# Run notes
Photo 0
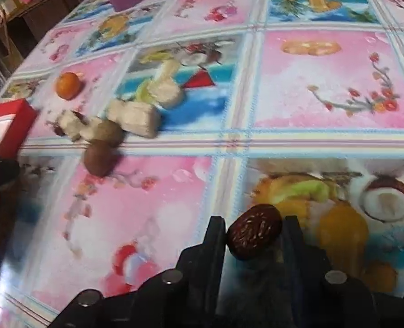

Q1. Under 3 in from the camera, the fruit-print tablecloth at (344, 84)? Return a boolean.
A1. false

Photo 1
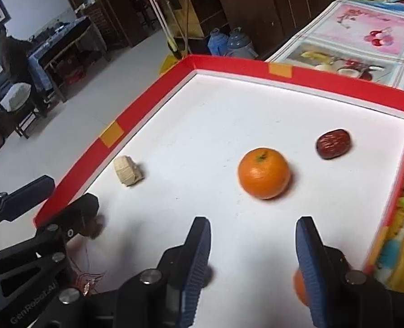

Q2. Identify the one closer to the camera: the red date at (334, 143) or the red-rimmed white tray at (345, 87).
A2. red date

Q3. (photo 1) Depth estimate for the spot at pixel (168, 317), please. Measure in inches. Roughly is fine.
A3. 3

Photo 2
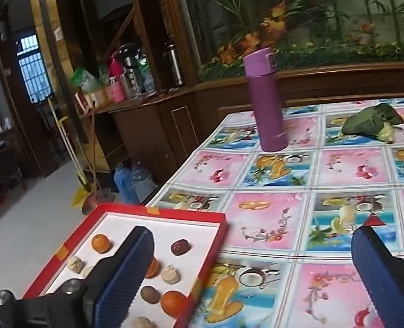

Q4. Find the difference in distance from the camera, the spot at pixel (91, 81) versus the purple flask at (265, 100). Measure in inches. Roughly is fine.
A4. 55

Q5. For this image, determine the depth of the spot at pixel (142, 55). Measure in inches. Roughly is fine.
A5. 73

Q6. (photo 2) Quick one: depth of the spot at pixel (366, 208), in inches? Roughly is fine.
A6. 14

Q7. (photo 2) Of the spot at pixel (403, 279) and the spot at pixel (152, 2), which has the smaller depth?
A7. spot at pixel (403, 279)

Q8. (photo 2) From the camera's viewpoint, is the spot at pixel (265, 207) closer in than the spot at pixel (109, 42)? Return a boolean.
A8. true

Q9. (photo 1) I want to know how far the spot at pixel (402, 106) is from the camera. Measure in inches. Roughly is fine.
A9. 7

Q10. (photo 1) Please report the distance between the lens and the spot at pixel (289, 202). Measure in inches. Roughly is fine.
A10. 7

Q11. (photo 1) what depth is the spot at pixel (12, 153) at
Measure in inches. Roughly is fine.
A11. 115

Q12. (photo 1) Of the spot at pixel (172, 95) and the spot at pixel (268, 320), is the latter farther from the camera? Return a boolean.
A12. false

